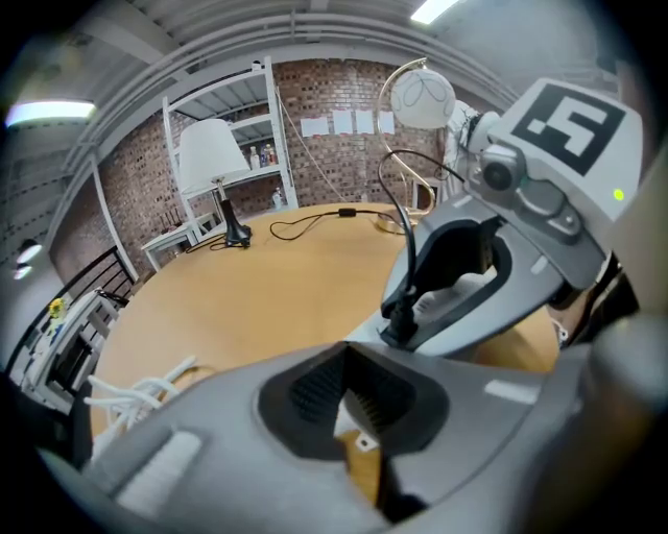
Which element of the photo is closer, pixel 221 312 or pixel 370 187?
pixel 221 312

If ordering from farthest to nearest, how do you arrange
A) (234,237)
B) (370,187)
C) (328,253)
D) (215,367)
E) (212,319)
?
(370,187) → (234,237) → (328,253) → (212,319) → (215,367)

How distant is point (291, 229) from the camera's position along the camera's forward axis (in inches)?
17.31

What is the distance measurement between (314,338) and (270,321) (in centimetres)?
5.9

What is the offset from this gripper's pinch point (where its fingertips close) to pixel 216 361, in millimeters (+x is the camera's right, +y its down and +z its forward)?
(-134, 46, 12)

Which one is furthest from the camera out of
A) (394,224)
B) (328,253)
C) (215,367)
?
(394,224)

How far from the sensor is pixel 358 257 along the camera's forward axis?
26.5 cm

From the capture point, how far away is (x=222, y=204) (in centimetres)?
37.7

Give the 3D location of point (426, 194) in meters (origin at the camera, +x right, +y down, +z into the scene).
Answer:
(1.235, -0.993, 1.925)

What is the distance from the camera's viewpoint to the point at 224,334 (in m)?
0.152

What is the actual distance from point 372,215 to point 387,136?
177.8cm

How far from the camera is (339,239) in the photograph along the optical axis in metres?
0.339

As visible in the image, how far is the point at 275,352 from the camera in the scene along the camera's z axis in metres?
0.133

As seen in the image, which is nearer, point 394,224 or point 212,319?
point 212,319

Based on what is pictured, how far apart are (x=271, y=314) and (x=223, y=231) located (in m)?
1.378

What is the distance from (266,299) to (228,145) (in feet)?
1.338

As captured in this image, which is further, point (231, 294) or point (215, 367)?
point (231, 294)

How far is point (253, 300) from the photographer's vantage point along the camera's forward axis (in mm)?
198

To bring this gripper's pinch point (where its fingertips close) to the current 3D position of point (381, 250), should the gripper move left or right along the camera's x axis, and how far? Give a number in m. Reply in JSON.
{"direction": "right", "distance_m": 0.069}

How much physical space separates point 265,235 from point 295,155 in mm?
1515

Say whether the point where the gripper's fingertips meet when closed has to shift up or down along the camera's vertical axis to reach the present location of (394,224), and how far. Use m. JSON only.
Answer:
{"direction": "up", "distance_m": 0.143}

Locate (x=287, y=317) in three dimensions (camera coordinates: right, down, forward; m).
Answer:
(-0.058, 0.060, 0.169)

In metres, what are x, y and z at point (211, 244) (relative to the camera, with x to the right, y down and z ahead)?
(-0.444, -0.072, 0.458)

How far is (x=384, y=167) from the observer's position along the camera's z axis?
1.699 metres

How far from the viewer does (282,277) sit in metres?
0.237

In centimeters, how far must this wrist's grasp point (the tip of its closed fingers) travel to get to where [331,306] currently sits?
7.0

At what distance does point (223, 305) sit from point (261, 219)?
55.4 centimetres
